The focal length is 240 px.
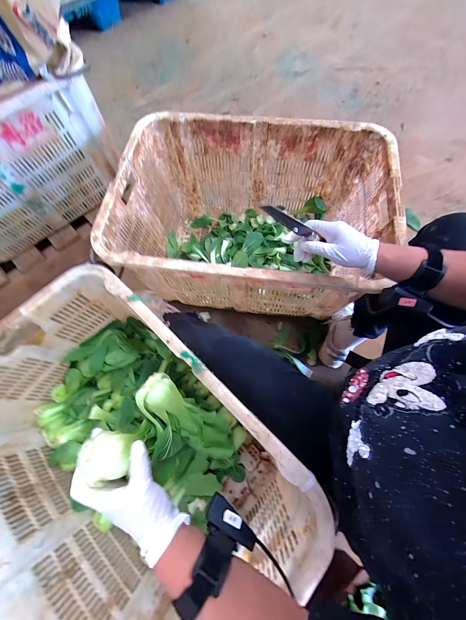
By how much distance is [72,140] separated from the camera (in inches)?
25.38

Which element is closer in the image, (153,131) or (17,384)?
(17,384)

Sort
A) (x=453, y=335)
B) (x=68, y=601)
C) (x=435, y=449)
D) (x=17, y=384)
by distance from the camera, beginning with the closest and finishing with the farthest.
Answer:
(x=435, y=449) → (x=453, y=335) → (x=68, y=601) → (x=17, y=384)

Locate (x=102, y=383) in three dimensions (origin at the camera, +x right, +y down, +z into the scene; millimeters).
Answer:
(-384, 217, 695)

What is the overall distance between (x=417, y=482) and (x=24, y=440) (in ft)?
2.653

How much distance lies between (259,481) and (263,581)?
40.5 centimetres

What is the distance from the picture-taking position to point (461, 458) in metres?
0.172

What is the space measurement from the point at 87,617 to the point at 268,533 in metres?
0.351

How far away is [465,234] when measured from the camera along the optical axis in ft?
1.324

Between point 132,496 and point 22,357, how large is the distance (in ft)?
1.541

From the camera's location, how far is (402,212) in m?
0.510

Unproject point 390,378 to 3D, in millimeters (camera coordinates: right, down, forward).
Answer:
(174, 76, 260)

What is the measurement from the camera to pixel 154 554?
26.5 cm

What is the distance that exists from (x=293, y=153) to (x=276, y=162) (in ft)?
0.168

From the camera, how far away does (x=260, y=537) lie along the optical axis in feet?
1.573

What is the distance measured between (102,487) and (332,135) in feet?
2.861

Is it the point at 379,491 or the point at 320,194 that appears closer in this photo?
the point at 379,491

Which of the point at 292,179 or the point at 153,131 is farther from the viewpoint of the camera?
the point at 292,179

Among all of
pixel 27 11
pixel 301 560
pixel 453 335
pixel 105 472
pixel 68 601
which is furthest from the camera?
pixel 68 601

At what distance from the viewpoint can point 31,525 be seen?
0.471 meters

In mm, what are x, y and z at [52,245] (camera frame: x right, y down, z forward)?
(-620, -221, 809)

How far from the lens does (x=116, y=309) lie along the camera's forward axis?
0.651 meters

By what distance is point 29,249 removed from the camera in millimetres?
794
